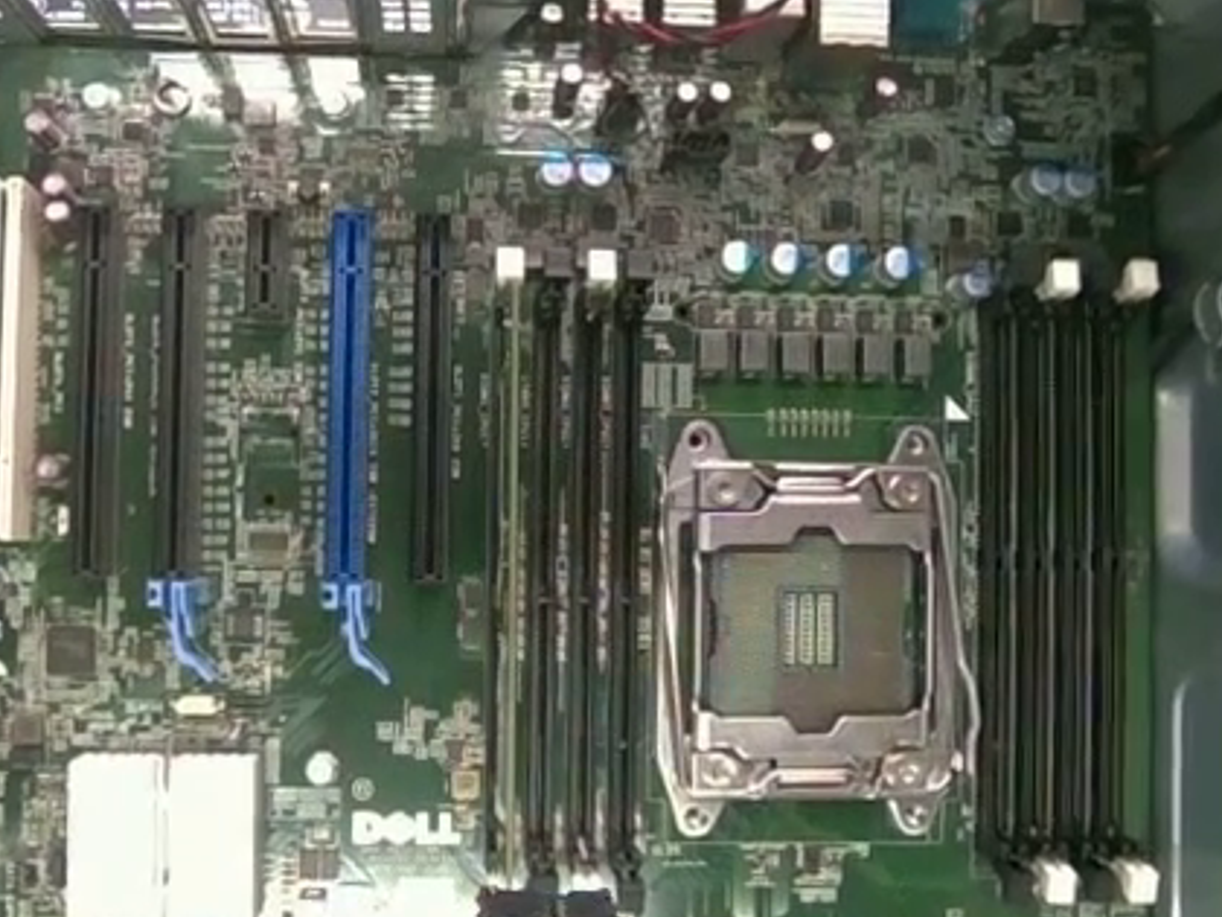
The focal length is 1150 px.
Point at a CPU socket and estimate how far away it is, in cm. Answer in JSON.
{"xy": [810, 627], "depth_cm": 28.7}
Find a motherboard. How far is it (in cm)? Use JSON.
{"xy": [545, 467], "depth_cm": 28.6}
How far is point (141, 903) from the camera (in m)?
0.27
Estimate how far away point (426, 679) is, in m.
0.28
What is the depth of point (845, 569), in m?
0.29
